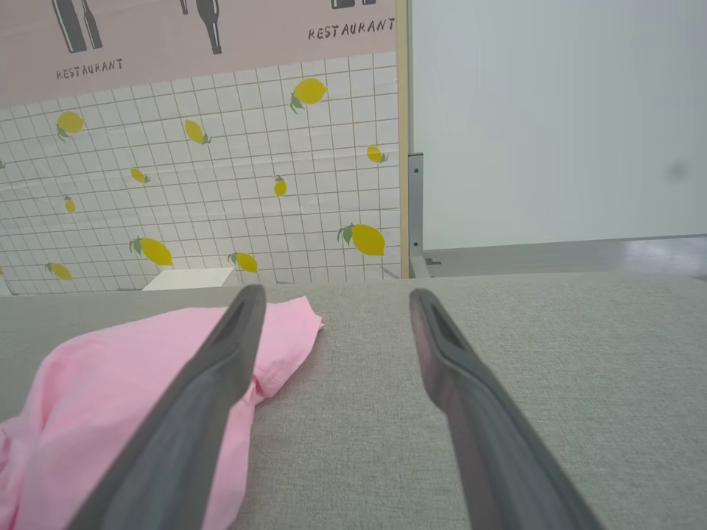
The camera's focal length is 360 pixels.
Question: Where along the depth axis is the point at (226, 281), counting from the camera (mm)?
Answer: The distance from the camera to the point at (226, 281) is 930 millimetres.

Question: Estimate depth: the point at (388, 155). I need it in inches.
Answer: The point at (388, 155) appears at a camera distance of 32.6 inches.

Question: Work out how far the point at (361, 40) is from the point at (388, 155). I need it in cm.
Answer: Straight-line distance, the point at (361, 40) to the point at (388, 155): 23.8 centimetres.

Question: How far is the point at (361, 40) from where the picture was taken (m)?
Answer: Seen from the camera, the point at (361, 40) lies at a depth of 0.731 metres.

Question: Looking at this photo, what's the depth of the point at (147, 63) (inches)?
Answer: The camera is separated from the point at (147, 63) by 29.7 inches.

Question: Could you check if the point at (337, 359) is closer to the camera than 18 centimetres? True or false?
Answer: false

